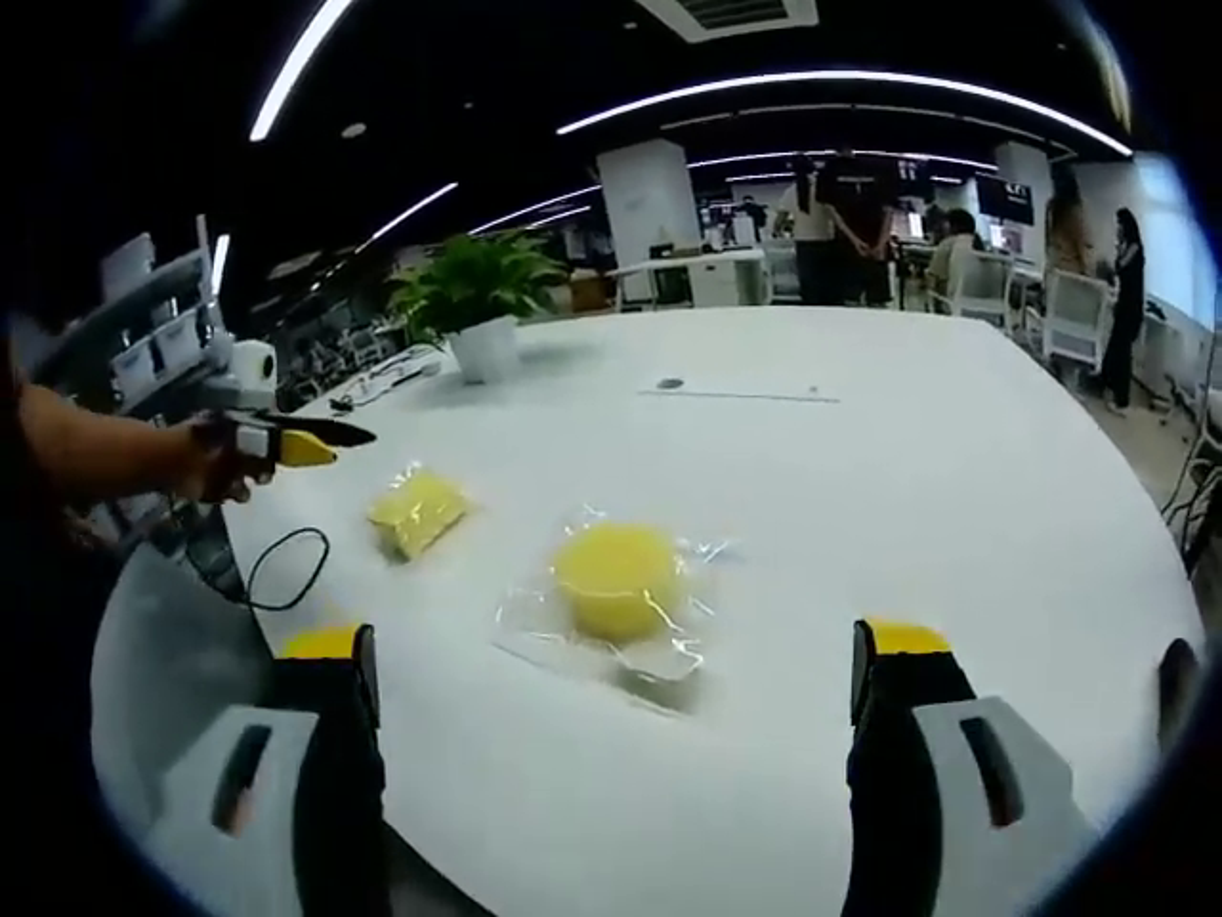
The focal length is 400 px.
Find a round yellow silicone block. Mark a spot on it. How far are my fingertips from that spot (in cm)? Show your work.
Where the fingertips would meet: at (648, 617), depth ≈ 12.8 cm
Round yellow silicone block: at (617, 577), depth ≈ 23.3 cm
Forward = object depth - fingertip depth = 23.3 - 12.8 = 10.5 cm
Right of the fingertips ≈ -1.0 cm
Down from the fingertips ≈ 1.9 cm
Total distance = √(forward² + right² + down²) = √(10.5² + (-1.0)² + 1.9²) = 10.7 cm
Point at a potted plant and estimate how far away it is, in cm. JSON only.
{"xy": [464, 300], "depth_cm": 72.5}
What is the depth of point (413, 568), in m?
0.33
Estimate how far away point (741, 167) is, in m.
4.44
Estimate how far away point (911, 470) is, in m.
0.30
